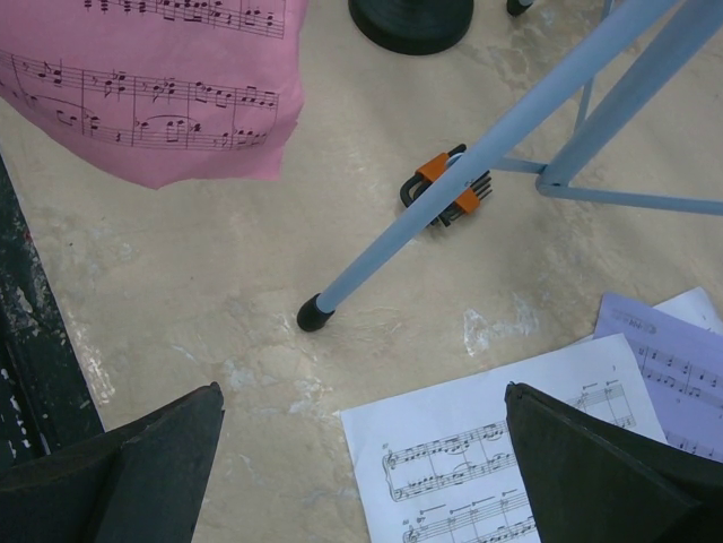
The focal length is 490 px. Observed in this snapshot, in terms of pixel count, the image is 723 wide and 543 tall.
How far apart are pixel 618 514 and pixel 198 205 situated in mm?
334

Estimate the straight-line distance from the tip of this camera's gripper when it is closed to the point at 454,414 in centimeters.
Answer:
19.6

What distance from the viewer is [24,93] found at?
0.189 metres

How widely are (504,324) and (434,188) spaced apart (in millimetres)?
152

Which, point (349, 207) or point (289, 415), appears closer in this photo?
point (289, 415)

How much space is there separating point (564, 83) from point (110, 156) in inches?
7.61

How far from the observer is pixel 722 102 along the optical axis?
43.1 centimetres

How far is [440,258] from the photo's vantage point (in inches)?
14.20

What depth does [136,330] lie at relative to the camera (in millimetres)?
327

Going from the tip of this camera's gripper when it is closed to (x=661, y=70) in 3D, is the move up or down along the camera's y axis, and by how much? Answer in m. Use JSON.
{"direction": "up", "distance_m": 0.133}

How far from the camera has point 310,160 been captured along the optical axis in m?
0.378

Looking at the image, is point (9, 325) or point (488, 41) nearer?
point (9, 325)

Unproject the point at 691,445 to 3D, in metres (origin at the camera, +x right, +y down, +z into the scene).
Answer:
(0.228, 0.120, 0.329)

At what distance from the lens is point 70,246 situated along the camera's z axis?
34.2cm

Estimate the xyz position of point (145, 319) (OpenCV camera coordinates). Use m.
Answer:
(-0.145, 0.032, 0.330)

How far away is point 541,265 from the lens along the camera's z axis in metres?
0.365

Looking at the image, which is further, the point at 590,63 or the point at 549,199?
the point at 549,199

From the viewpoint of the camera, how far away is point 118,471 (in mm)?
85

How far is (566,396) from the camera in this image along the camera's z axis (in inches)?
13.00

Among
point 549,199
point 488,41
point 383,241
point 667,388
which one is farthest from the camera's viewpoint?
point 488,41

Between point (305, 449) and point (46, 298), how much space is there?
202mm

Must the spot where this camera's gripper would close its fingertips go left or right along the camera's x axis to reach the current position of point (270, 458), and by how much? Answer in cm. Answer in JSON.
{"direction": "left", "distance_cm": 5.8}

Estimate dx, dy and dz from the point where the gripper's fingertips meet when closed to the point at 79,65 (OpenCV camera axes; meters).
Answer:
(-0.106, -0.115, 0.038)

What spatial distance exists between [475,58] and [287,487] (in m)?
0.369

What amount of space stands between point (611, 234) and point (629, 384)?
11.6 centimetres

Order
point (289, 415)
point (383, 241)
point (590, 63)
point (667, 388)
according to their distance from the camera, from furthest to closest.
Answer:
point (667, 388)
point (289, 415)
point (383, 241)
point (590, 63)

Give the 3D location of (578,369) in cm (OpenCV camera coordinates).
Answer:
(15.1, 6.8, 33.6)
